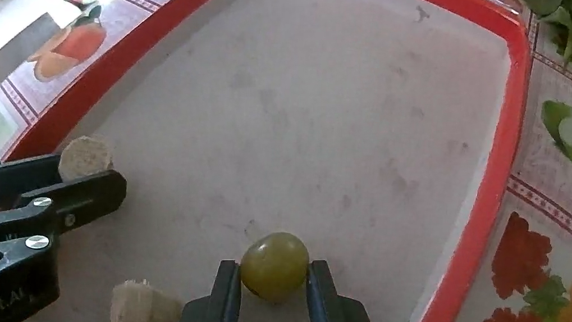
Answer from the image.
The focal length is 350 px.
I'd like to know the width of the green grape @ (x=273, y=264). Use centimetres. Reply in plain English.
Answer: The green grape @ (x=273, y=264): about 2.5 cm.
What is the distance between the camera and the white chunk @ (x=86, y=155)? Use centimetres. Reply in plain English.
Answer: Its depth is about 14.0 cm.
What is the direct line distance between the white chunk @ (x=86, y=155) and the green grape @ (x=273, y=264)? Use centimetres. Reply in plain English.
Answer: The distance is about 9.6 cm.
Find the depth of the green grape @ (x=273, y=264). Use centimetres. Reply in plain English.
Answer: Roughly 11.5 cm.
